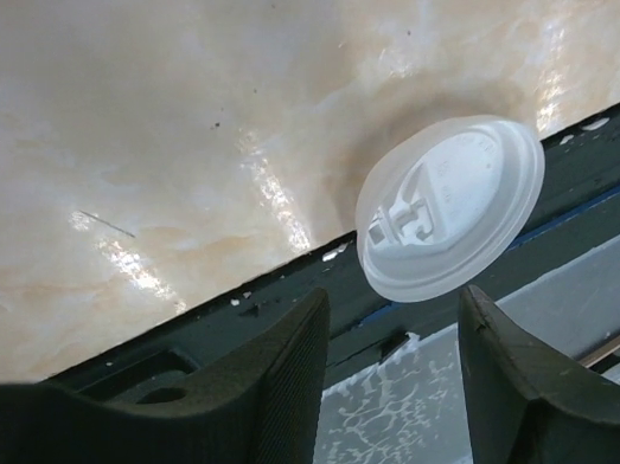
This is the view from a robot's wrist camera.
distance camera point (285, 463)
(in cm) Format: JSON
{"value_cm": 8.5}
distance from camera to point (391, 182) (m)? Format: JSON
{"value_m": 0.196}
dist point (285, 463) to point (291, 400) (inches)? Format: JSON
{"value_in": 0.4}
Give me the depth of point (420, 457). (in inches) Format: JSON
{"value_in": 19.6}
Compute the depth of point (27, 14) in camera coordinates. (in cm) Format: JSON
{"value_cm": 12.8}
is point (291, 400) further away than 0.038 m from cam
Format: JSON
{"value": true}
